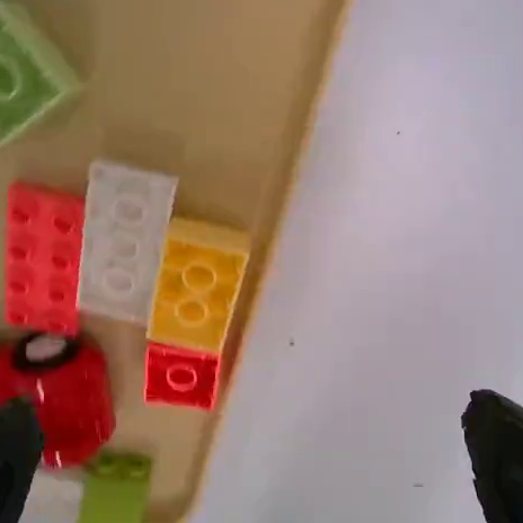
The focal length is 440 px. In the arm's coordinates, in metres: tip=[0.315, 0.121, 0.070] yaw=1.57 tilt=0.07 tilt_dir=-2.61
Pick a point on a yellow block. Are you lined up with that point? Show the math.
Yellow block: at (193, 281)
Where the gripper would land: (261, 253)
Gap right in the picture ~ -0.024 m
Gap up in the picture ~ -0.001 m
Picture right, in the arm's axes = (cos(yaw), sin(yaw)) = (cos(1.57), sin(1.57)) = (0.001, 1.000)
Picture up, in the arm's axes = (-sin(yaw), cos(yaw)) = (-1.000, 0.001)
Move = gap right * picture right + gap up * picture up = -0.024 * (0.001, 1.000) + (-0.001) * (-1.000, 0.001) = (0.001, -0.024) m
Target = tip + move = (0.315, 0.121) + (0.001, -0.024) = (0.316, 0.097) m
Length of the move = sqrt(0.001**2 + (-0.024)**2) = 0.024 m
Lined up (within 0.02 m)? 0.024 >= 0.02, so no
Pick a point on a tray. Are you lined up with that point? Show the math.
Tray: at (221, 151)
Where the gripper would land: (261, 253)
Gap right in the picture ~ -0.014 m
Gap up in the picture ~ 0.042 m
Picture right, in the arm's axes = (cos(yaw), sin(yaw)) = (cos(1.57), sin(1.57)) = (0.001, 1.000)
Picture up, in the arm's axes = (-sin(yaw), cos(yaw)) = (-1.000, 0.001)
Move = gap right * picture right + gap up * picture up = -0.014 * (0.001, 1.000) + 0.042 * (-1.000, 0.001) = (-0.042, -0.014) m
Target = tip + move = (0.315, 0.121) + (-0.042, -0.014) = (0.273, 0.107) m
Length of the move = sqrt((-0.042)**2 + (-0.014)**2) = 0.044 m
Lined up (within 0.02 m)? 0.044 >= 0.02, so no
